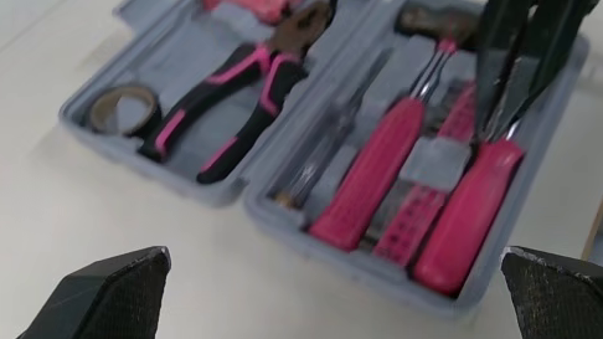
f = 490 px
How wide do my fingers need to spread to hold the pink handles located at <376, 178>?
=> Probably around 2.1 centimetres.
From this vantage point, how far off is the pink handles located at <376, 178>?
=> Roughly 24.3 centimetres from the viewpoint.
